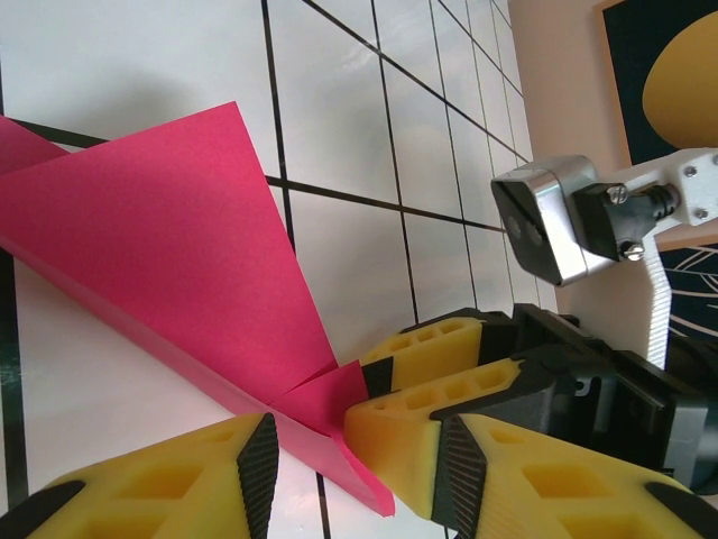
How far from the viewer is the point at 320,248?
0.20 m

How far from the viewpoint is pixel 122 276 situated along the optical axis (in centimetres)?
11.7

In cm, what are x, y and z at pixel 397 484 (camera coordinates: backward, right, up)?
(-14.3, 1.3, -6.8)

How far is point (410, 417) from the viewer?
5.52 inches

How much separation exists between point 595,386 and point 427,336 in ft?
0.24

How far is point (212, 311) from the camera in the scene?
0.13 metres

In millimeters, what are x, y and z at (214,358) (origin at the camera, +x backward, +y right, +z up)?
(-136, -44, -27)

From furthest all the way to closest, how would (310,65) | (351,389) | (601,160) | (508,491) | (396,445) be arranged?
(601,160) > (310,65) > (351,389) > (396,445) > (508,491)

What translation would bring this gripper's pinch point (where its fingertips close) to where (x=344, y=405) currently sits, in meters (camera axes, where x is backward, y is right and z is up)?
(-0.073, -0.006, -0.016)

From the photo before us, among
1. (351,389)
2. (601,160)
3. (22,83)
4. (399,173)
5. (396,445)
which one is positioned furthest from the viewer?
(601,160)

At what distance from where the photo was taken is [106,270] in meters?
0.11

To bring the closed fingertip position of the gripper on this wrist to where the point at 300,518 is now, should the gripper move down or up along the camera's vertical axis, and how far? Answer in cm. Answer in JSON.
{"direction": "down", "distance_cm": 6.0}

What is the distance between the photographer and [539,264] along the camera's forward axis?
0.540ft

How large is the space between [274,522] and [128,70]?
16.0 centimetres

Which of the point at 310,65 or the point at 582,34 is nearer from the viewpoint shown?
the point at 310,65

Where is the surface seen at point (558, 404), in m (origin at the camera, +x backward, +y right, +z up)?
(-0.144, 0.066, -0.043)

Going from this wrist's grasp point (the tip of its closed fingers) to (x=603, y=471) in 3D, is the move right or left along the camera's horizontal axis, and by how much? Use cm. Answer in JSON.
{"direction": "right", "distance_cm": 3.6}

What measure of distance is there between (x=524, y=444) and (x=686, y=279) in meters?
0.63

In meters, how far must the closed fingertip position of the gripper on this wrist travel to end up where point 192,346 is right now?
0.06

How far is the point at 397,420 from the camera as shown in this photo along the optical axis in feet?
0.46

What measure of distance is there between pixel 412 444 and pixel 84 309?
0.10 meters

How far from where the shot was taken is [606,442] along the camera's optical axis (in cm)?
14.3

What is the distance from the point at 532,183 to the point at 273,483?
119mm

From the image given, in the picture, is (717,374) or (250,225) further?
(717,374)

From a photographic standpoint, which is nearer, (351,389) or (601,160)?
(351,389)

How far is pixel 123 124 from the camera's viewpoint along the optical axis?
134mm
